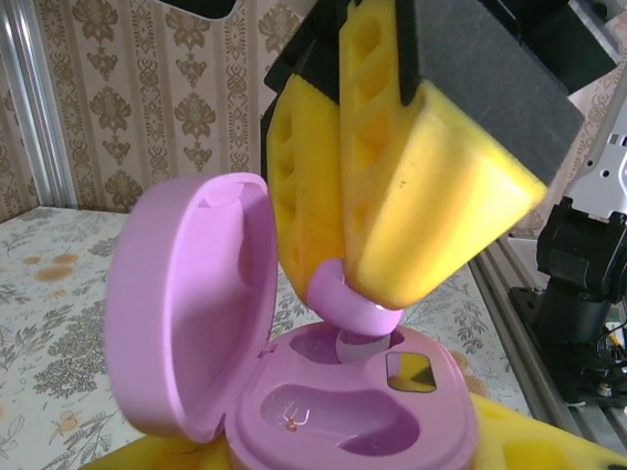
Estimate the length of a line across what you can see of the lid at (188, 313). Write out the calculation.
Actual span ≈ 3.4 cm
Edge pixels: (176, 435), (203, 178)
Span in the image = √((203 − 176)² + (435 − 178)²) = 258 px
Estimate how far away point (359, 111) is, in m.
0.09
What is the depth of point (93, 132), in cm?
71.9
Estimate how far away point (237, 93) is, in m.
0.68
